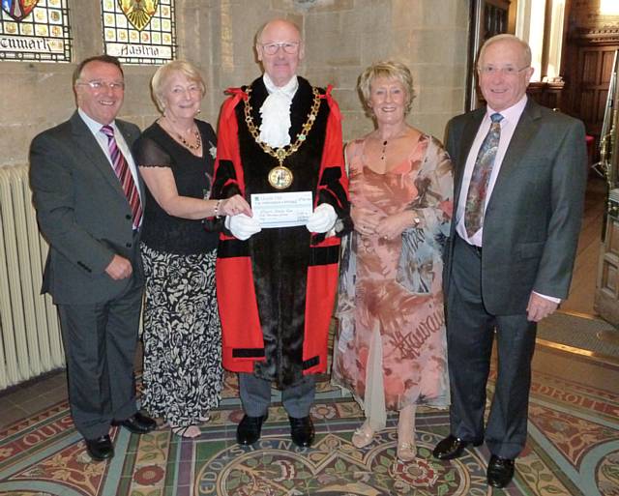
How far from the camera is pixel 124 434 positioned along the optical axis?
2867mm

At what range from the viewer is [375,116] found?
246 centimetres

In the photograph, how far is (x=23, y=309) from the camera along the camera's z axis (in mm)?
3199

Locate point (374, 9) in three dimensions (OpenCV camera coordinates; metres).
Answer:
(0.48, -1.76, 4.50)

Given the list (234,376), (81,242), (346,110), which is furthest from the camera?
(346,110)

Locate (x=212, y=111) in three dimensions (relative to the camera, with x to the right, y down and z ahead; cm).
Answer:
(-68, -96, 430)

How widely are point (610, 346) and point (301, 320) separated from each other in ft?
8.03

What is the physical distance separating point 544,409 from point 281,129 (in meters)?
1.95

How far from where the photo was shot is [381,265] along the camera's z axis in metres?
2.48

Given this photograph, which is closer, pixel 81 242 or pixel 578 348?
pixel 81 242

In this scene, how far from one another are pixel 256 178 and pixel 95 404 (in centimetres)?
121

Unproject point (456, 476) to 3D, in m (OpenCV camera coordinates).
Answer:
(0.61, 0.95, 2.55)

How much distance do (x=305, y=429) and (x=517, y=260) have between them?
4.06 feet

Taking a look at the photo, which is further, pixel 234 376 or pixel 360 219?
pixel 234 376

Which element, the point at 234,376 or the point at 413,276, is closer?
the point at 413,276

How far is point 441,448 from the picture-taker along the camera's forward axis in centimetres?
268

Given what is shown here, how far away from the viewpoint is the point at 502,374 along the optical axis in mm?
2398

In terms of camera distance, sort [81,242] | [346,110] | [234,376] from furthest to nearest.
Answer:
[346,110] → [234,376] → [81,242]

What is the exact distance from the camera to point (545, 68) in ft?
33.3

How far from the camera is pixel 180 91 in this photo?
8.05 feet

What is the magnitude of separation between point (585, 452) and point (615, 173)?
226cm

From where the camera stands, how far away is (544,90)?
10008mm

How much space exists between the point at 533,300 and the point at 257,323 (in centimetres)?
109
